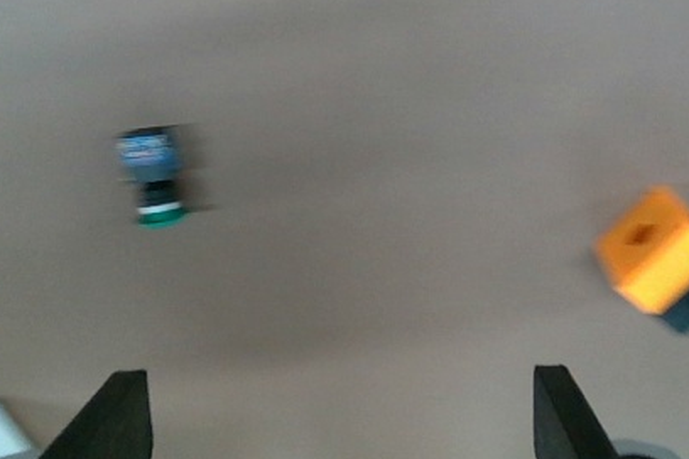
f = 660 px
Left/right direction to push the orange cube seen at [664, 252] to the button seen at [154, 176]: left.
The orange cube seen at [664, 252] is the target; the vertical direction the button seen at [154, 176] needs to travel in the image is down.
